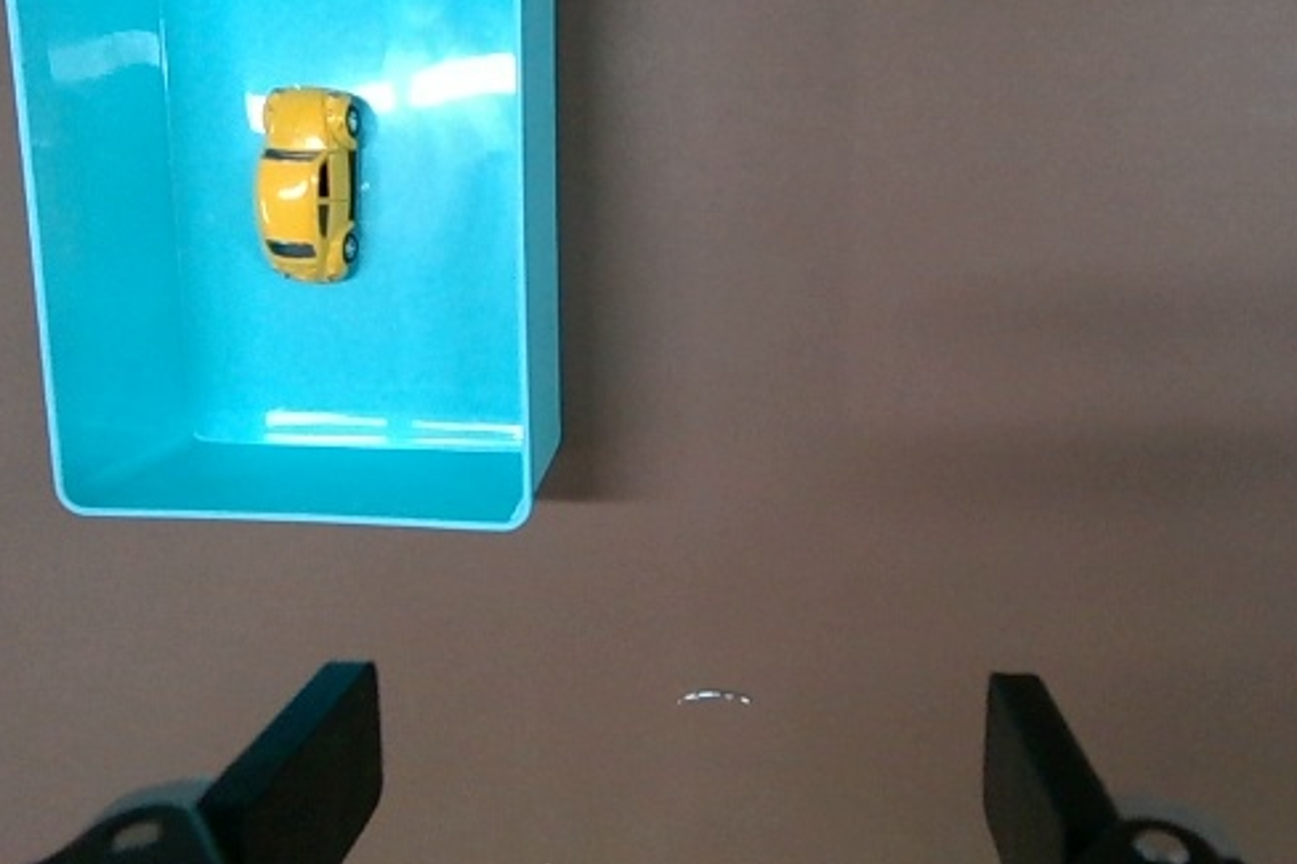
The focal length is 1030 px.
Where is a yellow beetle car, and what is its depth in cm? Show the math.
Position in the image: (306, 168)
Endpoints: (305, 280), (309, 89)
Size in pixels = sqrt((309 - 305)^2 + (280 - 89)^2) = 191 px
Real size: about 10.2 cm
Depth = focal length * real size / size in pixels = 1030 * 10.2 / 191 = 55.0 cm
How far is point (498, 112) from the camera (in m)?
0.565
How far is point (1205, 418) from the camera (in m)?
0.570
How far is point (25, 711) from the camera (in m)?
0.638
